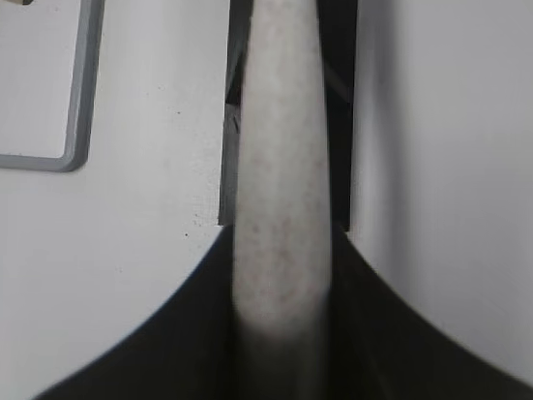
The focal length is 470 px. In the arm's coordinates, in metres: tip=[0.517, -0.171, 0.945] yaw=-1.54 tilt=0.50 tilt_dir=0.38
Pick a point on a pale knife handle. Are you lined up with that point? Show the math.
Pale knife handle: pixel (280, 141)
Spot straight below the gripper: (282, 262)
Error right in the picture ≈ 0.006 m
Error up in the picture ≈ 0.028 m
Picture right, in the arm's axes = (cos(yaw), sin(yaw)) = (cos(-1.54), sin(-1.54)) = (0.031, -1.000)
Picture up, in the arm's axes = (-sin(yaw), cos(yaw)) = (1.000, 0.031)
Move = error right · picture right + error up · picture up = 0.006 · (0.031, -1.000) + 0.028 · (1.000, 0.031) = (0.028, -0.005) m
Goal = tip + move = (0.517, -0.171) + (0.028, -0.005) = (0.545, -0.176) m
Distance to move = √(0.028² + (-0.005)²) = 0.028 m
Lined up (within 0.02 m)? 0.028 ≥ 0.02, so no
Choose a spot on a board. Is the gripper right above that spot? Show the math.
Board: pixel (35, 93)
Spot straight below the gripper: (282, 262)
Error right in the picture ≈ -0.179 m
Error up in the picture ≈ 0.076 m
Picture right, in the arm's axes = (cos(yaw), sin(yaw)) = (cos(-1.54), sin(-1.54)) = (0.031, -1.000)
Picture up, in the arm's axes = (-sin(yaw), cos(yaw)) = (1.000, 0.031)
Move = error right · picture right + error up · picture up = -0.179 · (0.031, -1.000) + 0.076 · (1.000, 0.031) = (0.070, 0.181) m
Goal = tip + move = (0.517, -0.171) + (0.070, 0.181) = (0.587, 0.010) m
Distance to move = √(0.070² + 0.181²) = 0.194 m
Lined up (within 0.02 m)? 0.194 ≥ 0.02, so no
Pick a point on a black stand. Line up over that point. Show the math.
Black stand: pixel (342, 93)
Spot straight below the gripper: (282, 262)
Error right in the picture ≈ 0.011 m
Error up in the picture ≈ 0.067 m
Picture right, in the arm's axes = (cos(yaw), sin(yaw)) = (cos(-1.54), sin(-1.54)) = (0.031, -1.000)
Picture up, in the arm's axes = (-sin(yaw), cos(yaw)) = (1.000, 0.031)
Move = error right · picture right + error up · picture up = 0.011 · (0.031, -1.000) + 0.067 · (1.000, 0.031) = (0.067, -0.009) m
Goal = tip + move = (0.517, -0.171) + (0.067, -0.009) = (0.584, -0.180) m
Distance to move = √(0.067² + (-0.009)²) = 0.068 m
Lined up already (within 0.02 m)? 0.068 ≥ 0.02, so no
